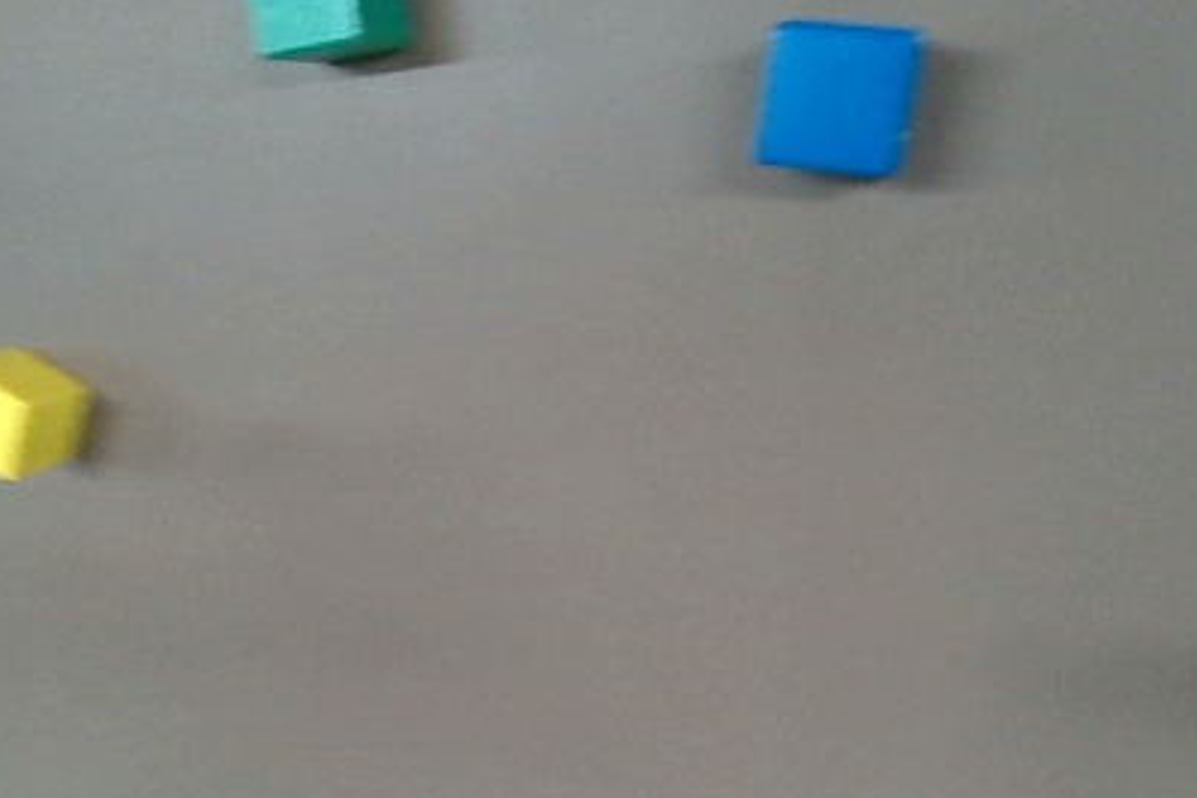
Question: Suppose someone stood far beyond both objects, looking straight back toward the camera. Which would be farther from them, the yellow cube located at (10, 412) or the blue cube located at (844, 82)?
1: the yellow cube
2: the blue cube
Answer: 2

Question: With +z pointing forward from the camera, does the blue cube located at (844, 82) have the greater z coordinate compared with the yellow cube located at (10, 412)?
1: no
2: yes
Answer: 1

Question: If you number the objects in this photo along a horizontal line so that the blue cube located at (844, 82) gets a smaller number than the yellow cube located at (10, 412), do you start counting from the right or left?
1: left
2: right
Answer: 2

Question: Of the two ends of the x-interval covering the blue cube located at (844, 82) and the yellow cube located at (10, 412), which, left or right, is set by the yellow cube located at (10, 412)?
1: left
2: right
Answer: 1

